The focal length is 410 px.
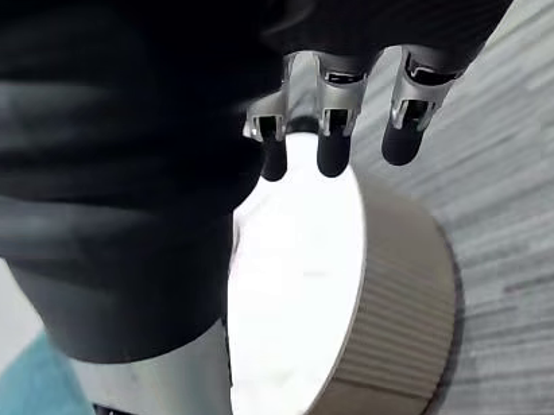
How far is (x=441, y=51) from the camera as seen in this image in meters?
0.085

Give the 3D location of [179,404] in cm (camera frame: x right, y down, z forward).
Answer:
(-1.6, 3.3, 6.5)

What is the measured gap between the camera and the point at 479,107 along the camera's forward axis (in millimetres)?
849

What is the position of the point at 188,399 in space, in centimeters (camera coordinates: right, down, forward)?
(-1.5, 3.3, 6.6)

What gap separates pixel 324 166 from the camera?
0.589ft

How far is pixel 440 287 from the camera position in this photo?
739mm

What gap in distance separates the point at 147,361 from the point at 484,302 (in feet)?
2.325

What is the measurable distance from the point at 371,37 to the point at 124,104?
4.1 centimetres

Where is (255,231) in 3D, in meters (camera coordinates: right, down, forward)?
(-0.038, 0.043, 0.719)

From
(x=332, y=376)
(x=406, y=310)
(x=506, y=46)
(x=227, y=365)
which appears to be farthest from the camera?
(x=506, y=46)

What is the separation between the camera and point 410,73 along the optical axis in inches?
5.04

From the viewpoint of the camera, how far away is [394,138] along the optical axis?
0.172 m

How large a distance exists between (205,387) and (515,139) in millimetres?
829

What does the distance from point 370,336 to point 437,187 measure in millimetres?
375

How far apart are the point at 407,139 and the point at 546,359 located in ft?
1.845

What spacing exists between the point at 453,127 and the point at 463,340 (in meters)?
0.443

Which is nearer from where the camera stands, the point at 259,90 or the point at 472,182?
the point at 259,90

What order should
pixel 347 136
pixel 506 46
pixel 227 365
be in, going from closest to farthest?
pixel 227 365, pixel 347 136, pixel 506 46

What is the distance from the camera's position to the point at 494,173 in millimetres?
753

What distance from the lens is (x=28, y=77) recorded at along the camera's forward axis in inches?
1.72

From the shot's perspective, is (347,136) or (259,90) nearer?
(259,90)

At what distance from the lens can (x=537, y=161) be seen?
0.704 m

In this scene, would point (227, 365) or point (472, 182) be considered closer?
point (227, 365)
